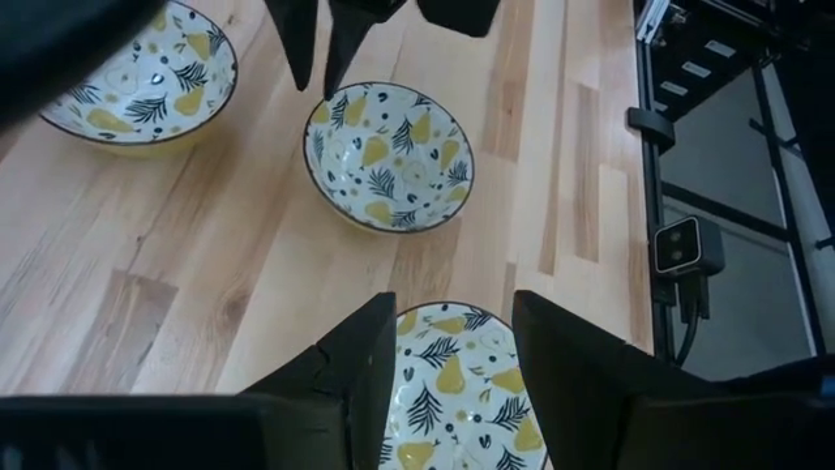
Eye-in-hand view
Measured against the claw, the patterned bowl at (462, 424) lies right.
Along the camera's viewing axis, the patterned bowl at (462, 424) is 27 centimetres out.
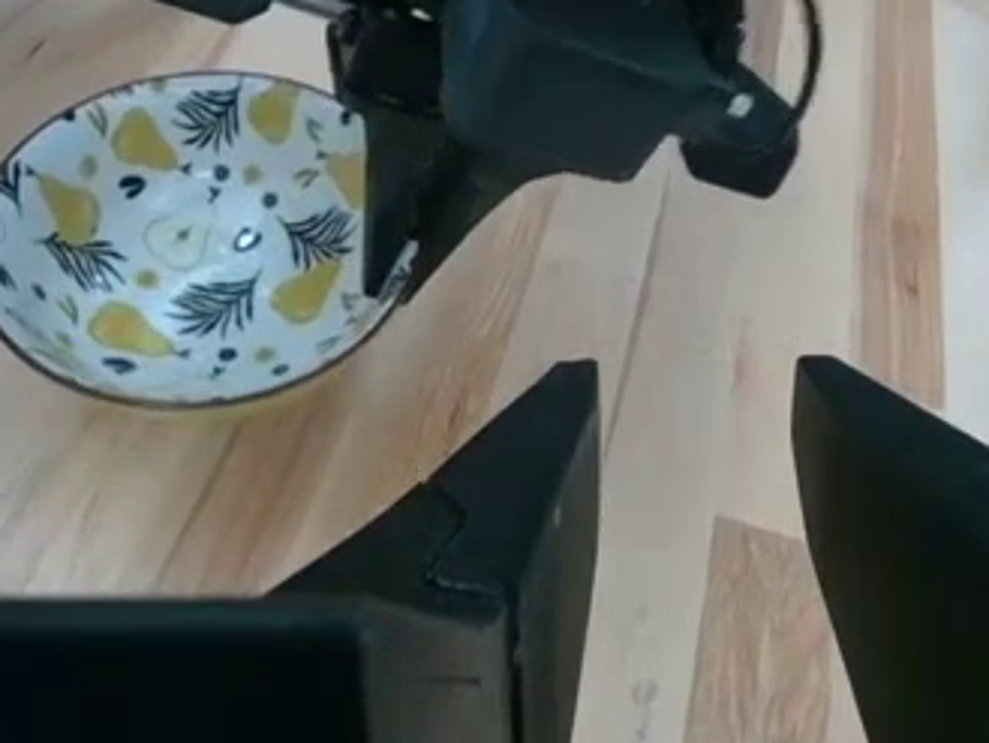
Measured against the claw, the patterned bowl at (166, 239) lies left.
Along the camera's viewing axis, the patterned bowl at (166, 239) is 33 centimetres out.
